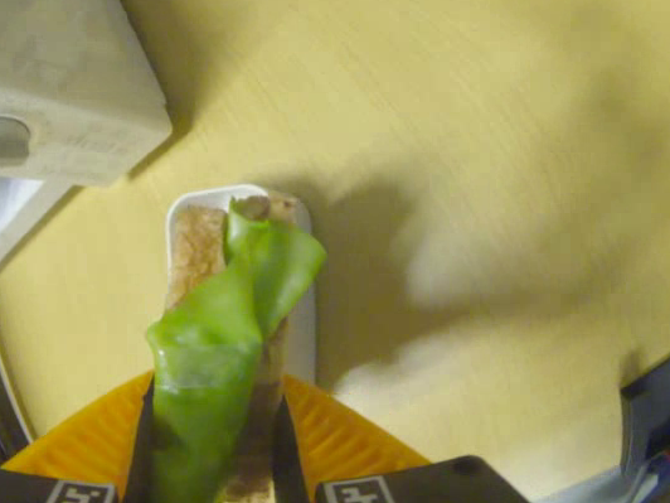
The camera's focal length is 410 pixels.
**How far does the camera sit from the spot at pixel (425,402)? Use meters. Number only.**
0.215

**Are the camera and the spot at pixel (210,407) separated by more than 0.06m?**
yep

**please estimate depth for the spot at pixel (168,417)
Use meters. Number only.**
0.092

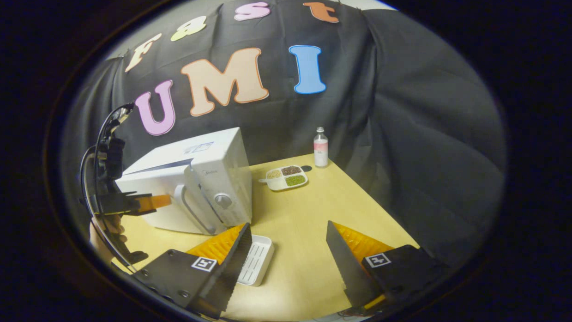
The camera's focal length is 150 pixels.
**How far does the camera sit from the spot at pixel (321,172)? Use meters. Number only.**
0.594

**Are the camera and the spot at pixel (240,145) separated by more than 0.3m?**
yep

**please estimate depth for the spot at pixel (164,171)
Use meters. Number only.**
0.252

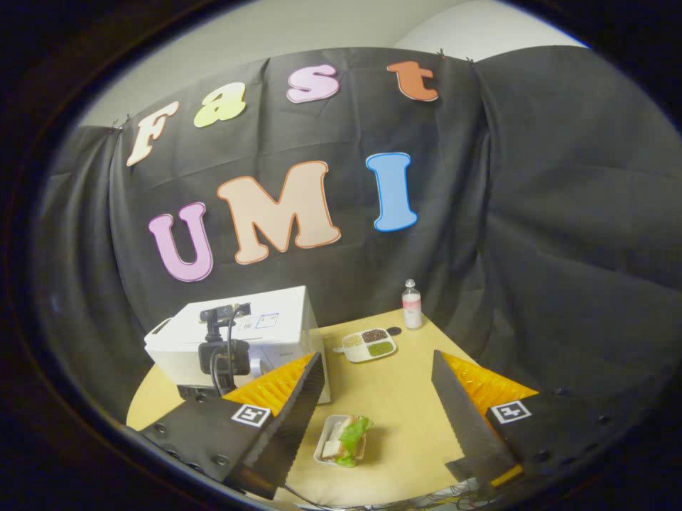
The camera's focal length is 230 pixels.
**How far does the camera sit from the spot at pixel (367,140)? Use meters. Number only.**
0.663

**Are the camera and the spot at pixel (373,188) separated by more than 0.5m?**
yep

**please estimate depth for the spot at pixel (506,303)
Use meters. Number only.**
0.761

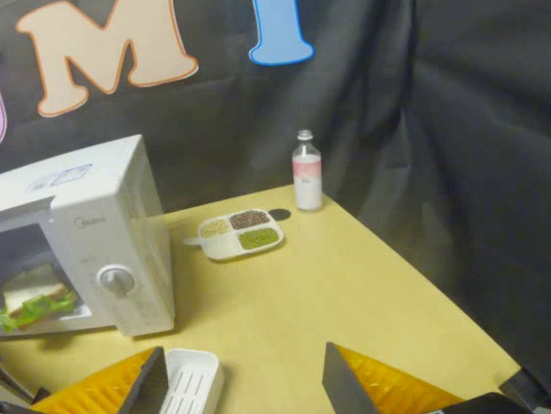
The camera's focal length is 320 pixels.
**How far does the camera sit from the spot at pixel (313,32)? Use meters. Number only.**
0.618

**Are the camera and the spot at pixel (174,266) separated by more than 0.3m?**
yep

**please estimate depth for the spot at pixel (367,294)
Use meters. Number only.**
0.426

